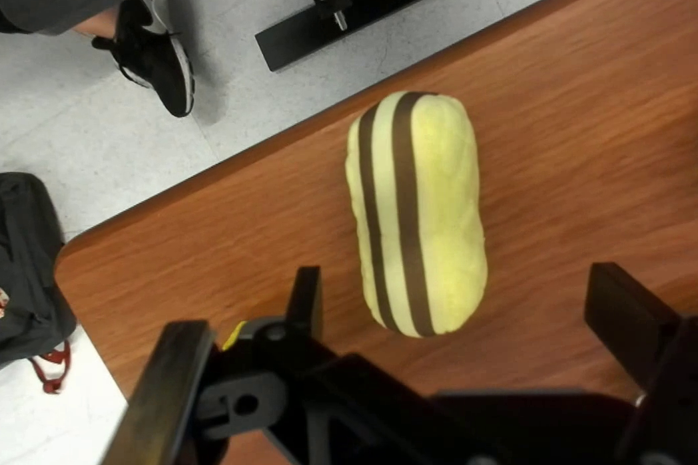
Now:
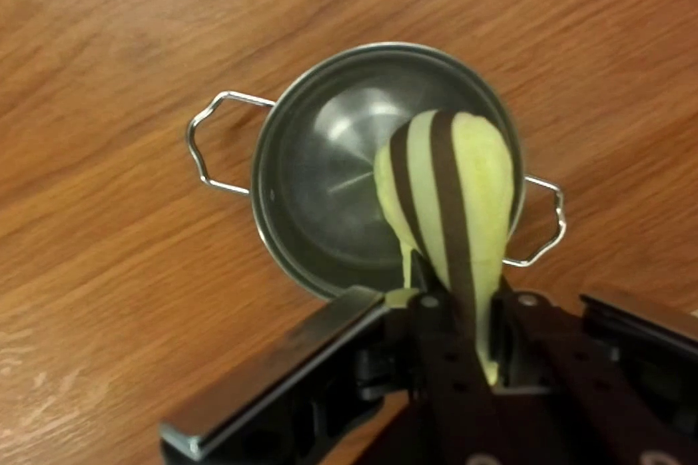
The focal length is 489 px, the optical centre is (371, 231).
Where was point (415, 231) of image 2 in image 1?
moved
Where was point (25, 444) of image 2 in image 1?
out of view
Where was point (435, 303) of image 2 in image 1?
on the gripper
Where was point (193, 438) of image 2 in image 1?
on the gripper
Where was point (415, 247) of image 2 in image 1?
moved
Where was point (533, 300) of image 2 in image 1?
on the gripper
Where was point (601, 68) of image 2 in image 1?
out of view
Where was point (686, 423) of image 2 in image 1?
on the gripper
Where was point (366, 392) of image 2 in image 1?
on the gripper
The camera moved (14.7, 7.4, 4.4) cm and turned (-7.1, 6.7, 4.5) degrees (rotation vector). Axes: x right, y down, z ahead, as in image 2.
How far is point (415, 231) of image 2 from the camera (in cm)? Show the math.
In image 1: it moved, so can't triangulate
Depth ≈ 15.1 cm
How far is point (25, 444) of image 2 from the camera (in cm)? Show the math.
In image 1: out of view, so can't triangulate
Depth ≈ 24.9 cm
